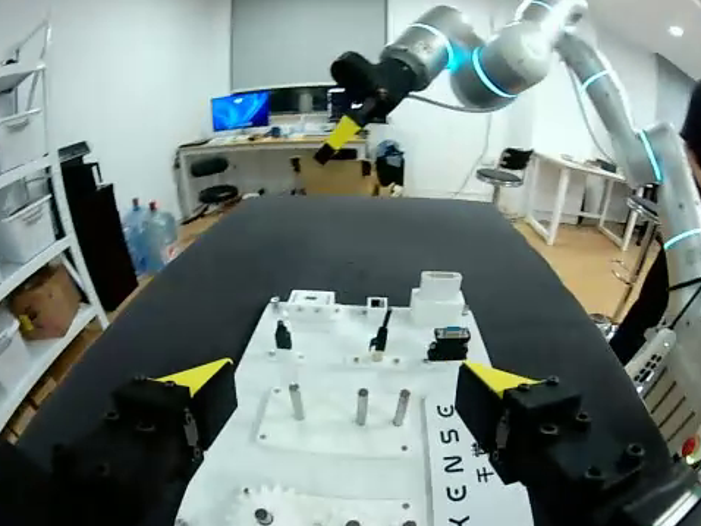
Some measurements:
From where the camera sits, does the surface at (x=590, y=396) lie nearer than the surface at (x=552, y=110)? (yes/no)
Yes
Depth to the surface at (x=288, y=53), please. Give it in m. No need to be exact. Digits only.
2.6
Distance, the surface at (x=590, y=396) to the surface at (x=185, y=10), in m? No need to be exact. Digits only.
3.4
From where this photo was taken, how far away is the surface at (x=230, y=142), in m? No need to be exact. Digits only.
2.3
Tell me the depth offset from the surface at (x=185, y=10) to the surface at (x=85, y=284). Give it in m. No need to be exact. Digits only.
-0.7
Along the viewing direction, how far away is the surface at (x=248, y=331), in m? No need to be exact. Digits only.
0.3
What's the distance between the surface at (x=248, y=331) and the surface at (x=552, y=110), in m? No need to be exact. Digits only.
2.8
